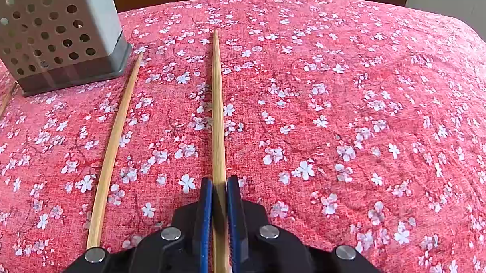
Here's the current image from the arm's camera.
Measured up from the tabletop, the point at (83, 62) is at 20 millimeters.
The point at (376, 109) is 0 millimeters above the tabletop.
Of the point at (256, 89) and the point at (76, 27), the point at (256, 89) is lower.
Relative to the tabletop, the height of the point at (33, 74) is 21 millimeters.
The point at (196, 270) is 41 millimeters above the tabletop.
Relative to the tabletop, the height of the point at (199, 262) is 40 millimeters.
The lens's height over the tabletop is 120 millimeters.
